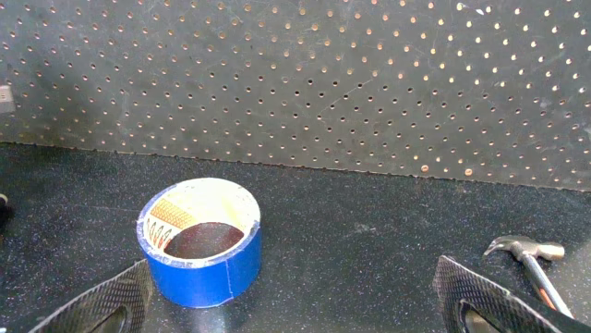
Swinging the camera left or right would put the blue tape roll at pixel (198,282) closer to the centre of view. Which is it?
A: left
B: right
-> A
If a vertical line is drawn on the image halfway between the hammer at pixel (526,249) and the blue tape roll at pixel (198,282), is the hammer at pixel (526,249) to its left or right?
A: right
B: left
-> A
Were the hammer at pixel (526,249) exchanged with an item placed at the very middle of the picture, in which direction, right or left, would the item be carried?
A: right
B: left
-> A
